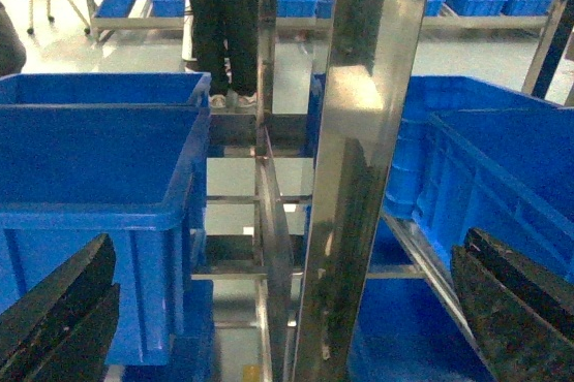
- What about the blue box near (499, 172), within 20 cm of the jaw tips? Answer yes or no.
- no
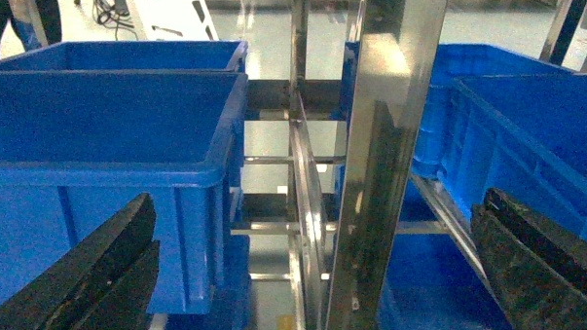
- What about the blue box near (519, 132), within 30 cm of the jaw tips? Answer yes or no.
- no
